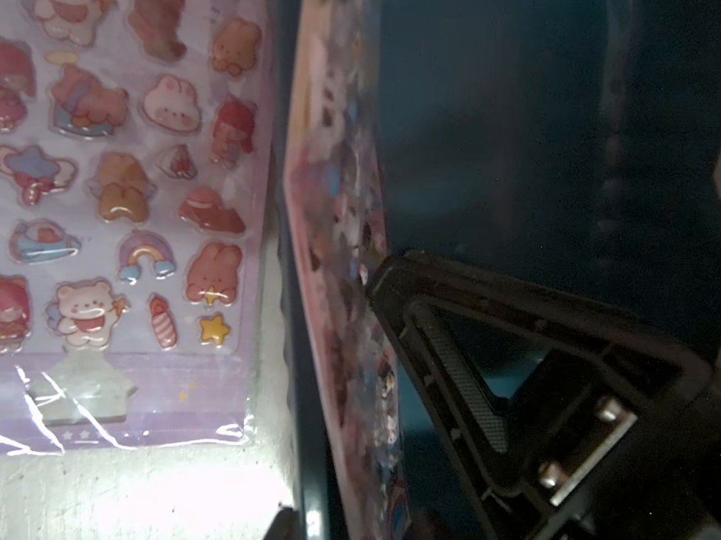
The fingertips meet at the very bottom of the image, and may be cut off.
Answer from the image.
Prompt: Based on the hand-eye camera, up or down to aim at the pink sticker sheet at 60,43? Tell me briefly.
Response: Needs to go up.

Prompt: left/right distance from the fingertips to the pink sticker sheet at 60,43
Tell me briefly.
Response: Maybe 74mm to the left.

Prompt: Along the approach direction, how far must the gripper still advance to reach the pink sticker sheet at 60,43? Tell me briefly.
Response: About 64mm, forward only.

